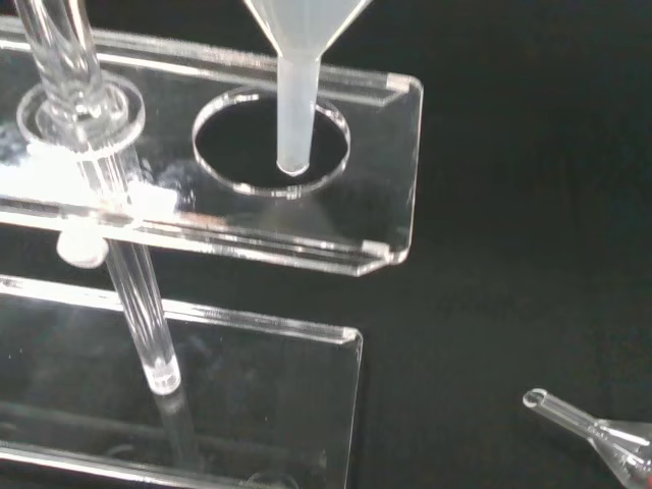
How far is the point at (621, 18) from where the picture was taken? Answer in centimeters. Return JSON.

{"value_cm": 58.4}

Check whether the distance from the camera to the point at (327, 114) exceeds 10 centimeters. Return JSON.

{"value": true}

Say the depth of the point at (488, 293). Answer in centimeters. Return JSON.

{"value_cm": 38.5}

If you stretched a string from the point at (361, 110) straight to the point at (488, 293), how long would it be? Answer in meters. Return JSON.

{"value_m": 0.223}

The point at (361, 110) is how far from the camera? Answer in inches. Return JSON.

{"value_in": 7.6}

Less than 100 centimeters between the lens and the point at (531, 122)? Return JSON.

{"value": true}

